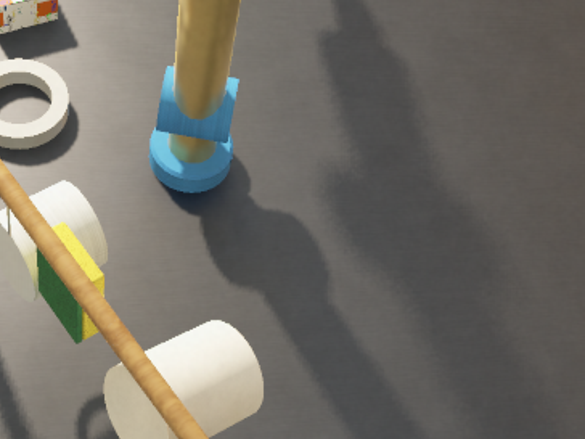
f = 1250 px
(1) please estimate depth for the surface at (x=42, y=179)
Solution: Approx. 1.44 meters
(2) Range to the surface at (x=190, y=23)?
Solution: Approx. 1.16 meters
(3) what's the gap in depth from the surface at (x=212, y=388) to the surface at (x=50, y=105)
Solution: Approx. 0.44 meters
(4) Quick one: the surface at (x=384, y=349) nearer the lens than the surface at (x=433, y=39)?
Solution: Yes
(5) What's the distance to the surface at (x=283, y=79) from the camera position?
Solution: Approx. 1.57 meters
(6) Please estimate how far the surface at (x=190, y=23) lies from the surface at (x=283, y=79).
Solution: Approx. 0.42 meters
